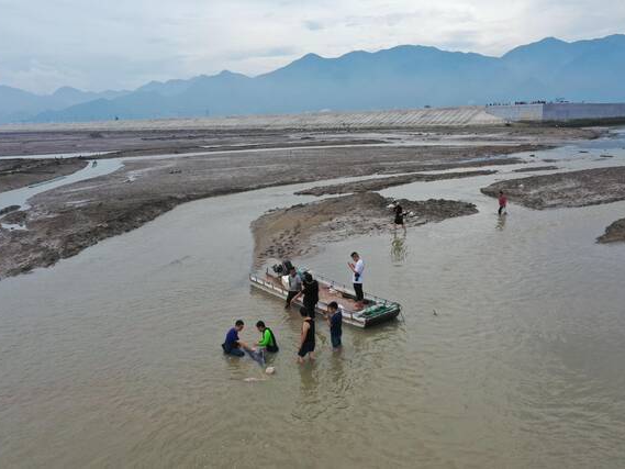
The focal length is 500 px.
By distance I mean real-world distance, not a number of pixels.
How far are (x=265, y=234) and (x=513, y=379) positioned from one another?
52.2 feet

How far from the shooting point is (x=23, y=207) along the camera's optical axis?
3455cm

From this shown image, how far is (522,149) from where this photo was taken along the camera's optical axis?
59.4 m

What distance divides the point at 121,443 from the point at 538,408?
8.18m

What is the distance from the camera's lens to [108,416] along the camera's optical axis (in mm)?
10584

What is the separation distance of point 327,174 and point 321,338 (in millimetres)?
32160

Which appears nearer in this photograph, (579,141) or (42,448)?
(42,448)

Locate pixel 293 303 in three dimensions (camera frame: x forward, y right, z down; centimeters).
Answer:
(1566, -58, 215)

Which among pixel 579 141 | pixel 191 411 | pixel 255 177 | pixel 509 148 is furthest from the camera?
pixel 579 141

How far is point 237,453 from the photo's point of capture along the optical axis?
9221 millimetres

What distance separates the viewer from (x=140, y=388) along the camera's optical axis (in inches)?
457

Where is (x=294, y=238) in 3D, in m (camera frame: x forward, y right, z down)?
(23.90, -0.83, 0.21)

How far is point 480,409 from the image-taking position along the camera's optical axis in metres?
10.0

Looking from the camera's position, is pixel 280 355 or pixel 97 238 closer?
pixel 280 355

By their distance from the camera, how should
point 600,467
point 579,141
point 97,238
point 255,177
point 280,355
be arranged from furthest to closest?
1. point 579,141
2. point 255,177
3. point 97,238
4. point 280,355
5. point 600,467

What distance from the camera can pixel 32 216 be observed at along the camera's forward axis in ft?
100

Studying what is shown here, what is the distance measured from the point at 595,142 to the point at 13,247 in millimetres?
71861

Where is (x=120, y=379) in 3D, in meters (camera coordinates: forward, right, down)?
(12.06, -4.59, 3.46)

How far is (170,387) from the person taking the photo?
38.0 feet

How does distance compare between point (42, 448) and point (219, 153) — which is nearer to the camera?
point (42, 448)

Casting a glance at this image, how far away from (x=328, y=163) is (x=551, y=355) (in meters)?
41.6

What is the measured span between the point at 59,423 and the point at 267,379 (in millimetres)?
4393

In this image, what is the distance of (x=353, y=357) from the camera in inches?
492
